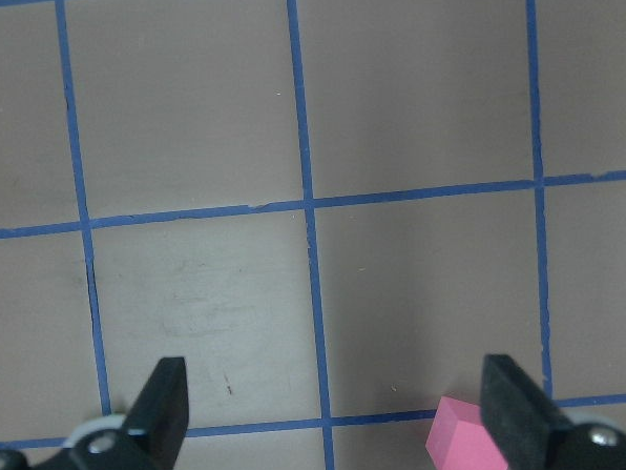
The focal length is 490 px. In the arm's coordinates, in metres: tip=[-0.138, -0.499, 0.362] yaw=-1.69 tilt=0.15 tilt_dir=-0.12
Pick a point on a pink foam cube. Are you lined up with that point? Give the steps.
Pink foam cube: at (465, 455)
Spot straight below the gripper: (317, 263)
Gap right in the image ≈ 0.140 m
Gap up in the image ≈ -0.182 m
Image right, in the arm's axes = (cos(yaw), sin(yaw)) = (cos(-1.69), sin(-1.69)) = (-0.119, -0.993)
Image up, in the arm's axes = (-sin(yaw), cos(yaw)) = (0.993, -0.119)
Move = gap right · image right + gap up · image up = 0.140 · (-0.119, -0.993) + (-0.182) · (0.993, -0.119) = (-0.197, -0.117) m
New position = tip + move = (-0.138, -0.499) + (-0.197, -0.117) = (-0.335, -0.616) m
Length of the move = √((-0.197)² + (-0.117)²) = 0.229 m
Lined up (within 0.02 m)? 0.229 ≥ 0.02, so no
